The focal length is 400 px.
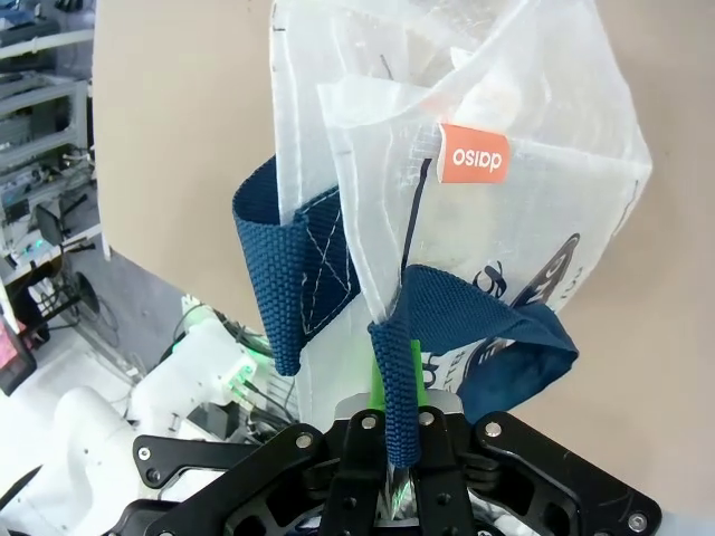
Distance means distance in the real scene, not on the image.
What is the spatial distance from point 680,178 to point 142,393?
832 mm

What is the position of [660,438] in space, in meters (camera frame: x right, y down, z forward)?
(0.364, 0.196, 0.357)

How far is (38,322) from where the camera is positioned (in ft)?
7.77

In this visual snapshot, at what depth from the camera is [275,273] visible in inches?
3.68

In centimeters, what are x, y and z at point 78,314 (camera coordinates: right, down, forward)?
(-234.1, 32.4, 278.9)

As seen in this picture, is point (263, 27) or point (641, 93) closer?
point (641, 93)

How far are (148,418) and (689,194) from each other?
822 millimetres

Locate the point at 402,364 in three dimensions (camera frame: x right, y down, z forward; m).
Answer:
(0.011, 0.022, 0.097)

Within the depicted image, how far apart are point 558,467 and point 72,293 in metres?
3.43

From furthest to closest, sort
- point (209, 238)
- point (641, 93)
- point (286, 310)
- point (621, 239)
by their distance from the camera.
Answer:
point (209, 238) > point (621, 239) > point (641, 93) > point (286, 310)

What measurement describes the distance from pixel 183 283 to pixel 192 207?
0.453 ft

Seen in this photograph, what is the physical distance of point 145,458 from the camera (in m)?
0.13

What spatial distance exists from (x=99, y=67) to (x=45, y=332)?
3.14 m

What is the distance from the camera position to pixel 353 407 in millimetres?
114

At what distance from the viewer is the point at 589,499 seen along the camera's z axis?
6.7 cm

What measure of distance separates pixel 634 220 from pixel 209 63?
1.502ft

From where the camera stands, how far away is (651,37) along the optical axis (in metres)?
0.21

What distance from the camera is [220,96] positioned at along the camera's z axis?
1.311 ft

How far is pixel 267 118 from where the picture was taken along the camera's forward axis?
0.39 m

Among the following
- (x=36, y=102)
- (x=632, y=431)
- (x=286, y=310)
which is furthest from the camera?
(x=36, y=102)

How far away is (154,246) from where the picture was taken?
22.26 inches

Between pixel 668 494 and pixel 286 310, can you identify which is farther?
pixel 668 494

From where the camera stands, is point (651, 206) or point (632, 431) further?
point (632, 431)
